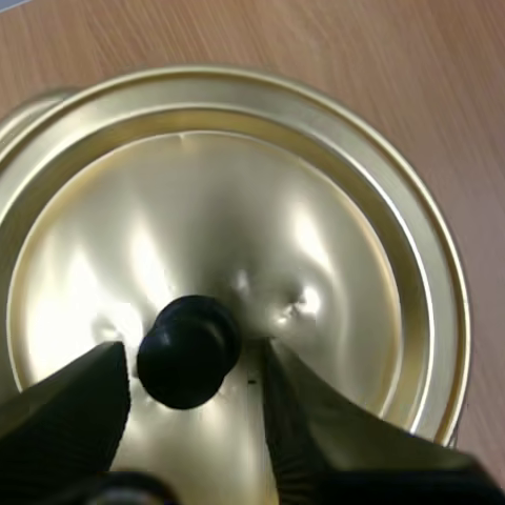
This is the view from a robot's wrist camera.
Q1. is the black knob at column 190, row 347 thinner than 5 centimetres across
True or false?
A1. True

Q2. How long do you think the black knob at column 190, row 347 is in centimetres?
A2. ~3.4 centimetres

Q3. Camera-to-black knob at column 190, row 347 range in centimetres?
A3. ~10.9 centimetres

